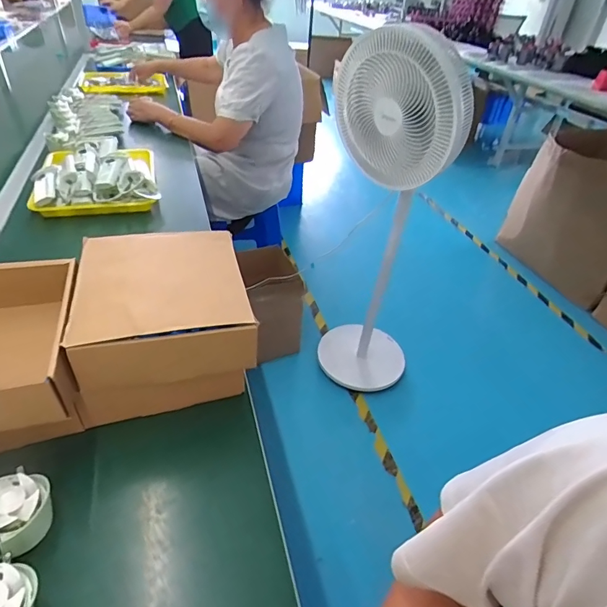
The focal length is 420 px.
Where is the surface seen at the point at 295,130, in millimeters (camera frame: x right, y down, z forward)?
(-30, -625, 1503)

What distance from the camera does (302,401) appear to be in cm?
143.8

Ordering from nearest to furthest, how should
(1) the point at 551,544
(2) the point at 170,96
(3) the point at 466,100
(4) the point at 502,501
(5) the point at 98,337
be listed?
(1) the point at 551,544
(4) the point at 502,501
(5) the point at 98,337
(3) the point at 466,100
(2) the point at 170,96

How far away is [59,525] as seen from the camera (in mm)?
410

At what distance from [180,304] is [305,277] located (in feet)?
5.889

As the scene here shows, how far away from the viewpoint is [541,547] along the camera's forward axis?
180 millimetres

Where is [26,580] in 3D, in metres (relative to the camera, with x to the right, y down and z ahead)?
(-0.224, 0.224, 0.337)

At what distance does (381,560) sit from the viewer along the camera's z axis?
108.9cm

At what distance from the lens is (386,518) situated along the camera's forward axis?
1.179 metres

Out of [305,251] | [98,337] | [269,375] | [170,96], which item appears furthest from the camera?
[305,251]

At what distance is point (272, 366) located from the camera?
4.999 feet

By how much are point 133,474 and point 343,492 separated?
0.857 metres

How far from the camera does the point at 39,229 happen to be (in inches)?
32.64

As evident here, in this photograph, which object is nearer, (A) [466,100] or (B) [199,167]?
(A) [466,100]

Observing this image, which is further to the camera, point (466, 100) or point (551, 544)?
point (466, 100)

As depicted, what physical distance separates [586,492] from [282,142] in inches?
59.34

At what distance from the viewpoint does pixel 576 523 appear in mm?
163

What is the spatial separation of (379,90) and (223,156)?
72.2cm

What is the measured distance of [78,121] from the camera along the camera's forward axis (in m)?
1.227

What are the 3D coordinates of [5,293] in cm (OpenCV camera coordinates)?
(-41.0, -1.4, 57.2)

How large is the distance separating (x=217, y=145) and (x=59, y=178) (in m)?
0.536

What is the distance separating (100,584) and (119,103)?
4.949 ft

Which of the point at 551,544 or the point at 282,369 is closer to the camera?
the point at 551,544
